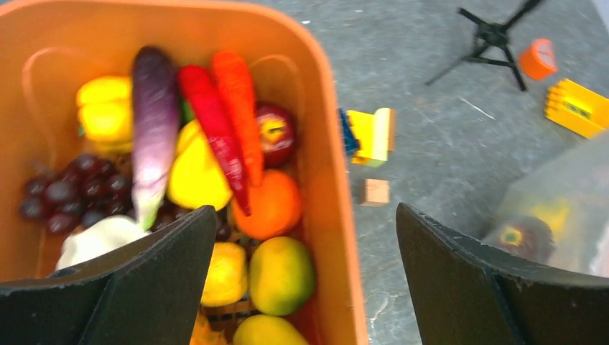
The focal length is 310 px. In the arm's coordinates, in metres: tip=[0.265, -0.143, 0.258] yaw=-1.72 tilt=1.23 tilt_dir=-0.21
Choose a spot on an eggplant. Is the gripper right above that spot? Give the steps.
Eggplant: at (155, 97)
Where the gripper would land: (276, 247)
Offset right in the image ≈ -0.117 m
Offset up in the image ≈ 0.126 m
Image right, in the arm's axes = (cos(yaw), sin(yaw)) = (cos(-1.72), sin(-1.72)) = (-0.149, -0.989)
Image up, in the arm's axes = (-sin(yaw), cos(yaw)) = (0.989, -0.149)
Move = offset right × image right + offset up × image up = -0.117 × (-0.149, -0.989) + 0.126 × (0.989, -0.149) = (0.142, 0.097) m
Goal = tip + move = (0.265, -0.143) + (0.142, 0.097) = (0.407, -0.046) m
Distance to move = √(0.142² + 0.097²) = 0.172 m
Lined up (within 0.02 m)? 0.172 ≥ 0.02, so no
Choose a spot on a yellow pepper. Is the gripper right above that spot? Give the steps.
Yellow pepper: at (104, 95)
Where the gripper would land: (276, 247)
Offset right in the image ≈ -0.175 m
Offset up in the image ≈ 0.144 m
Image right, in the arm's axes = (cos(yaw), sin(yaw)) = (cos(-1.72), sin(-1.72)) = (-0.149, -0.989)
Image up, in the arm's axes = (-sin(yaw), cos(yaw)) = (0.989, -0.149)
Move = offset right × image right + offset up × image up = -0.175 × (-0.149, -0.989) + 0.144 × (0.989, -0.149) = (0.168, 0.152) m
Goal = tip + move = (0.265, -0.143) + (0.168, 0.152) = (0.433, 0.009) m
Distance to move = √(0.168² + 0.152²) = 0.227 m
Lined up (within 0.02 m)? 0.227 ≥ 0.02, so no
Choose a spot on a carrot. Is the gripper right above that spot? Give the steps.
Carrot: at (229, 66)
Where the gripper would land: (276, 247)
Offset right in the image ≈ -0.055 m
Offset up in the image ≈ 0.168 m
Image right, in the arm's axes = (cos(yaw), sin(yaw)) = (cos(-1.72), sin(-1.72)) = (-0.149, -0.989)
Image up, in the arm's axes = (-sin(yaw), cos(yaw)) = (0.989, -0.149)
Move = offset right × image right + offset up × image up = -0.055 × (-0.149, -0.989) + 0.168 × (0.989, -0.149) = (0.174, 0.029) m
Goal = tip + move = (0.265, -0.143) + (0.174, 0.029) = (0.439, -0.114) m
Distance to move = √(0.174² + 0.029²) = 0.176 m
Lined up (within 0.02 m)? 0.176 ≥ 0.02, so no
